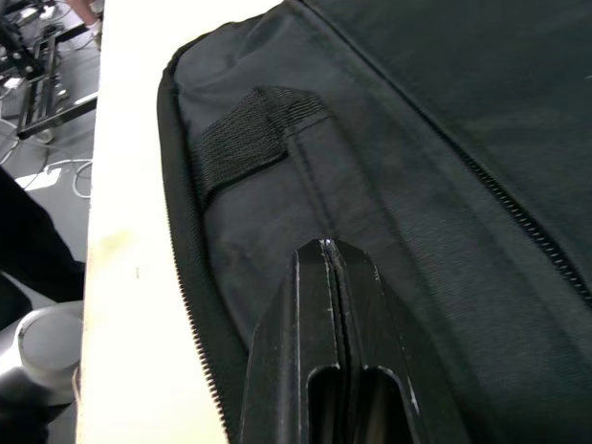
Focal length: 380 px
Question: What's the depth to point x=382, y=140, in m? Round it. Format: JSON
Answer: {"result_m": 0.12}

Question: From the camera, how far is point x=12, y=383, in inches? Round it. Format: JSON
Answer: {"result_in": 12}

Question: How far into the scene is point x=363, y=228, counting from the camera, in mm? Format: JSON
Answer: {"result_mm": 107}

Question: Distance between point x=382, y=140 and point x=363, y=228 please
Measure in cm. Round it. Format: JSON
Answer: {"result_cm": 4}

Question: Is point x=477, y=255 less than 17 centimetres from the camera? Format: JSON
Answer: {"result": true}

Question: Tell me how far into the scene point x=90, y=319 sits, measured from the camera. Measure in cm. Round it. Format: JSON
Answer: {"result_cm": 17}

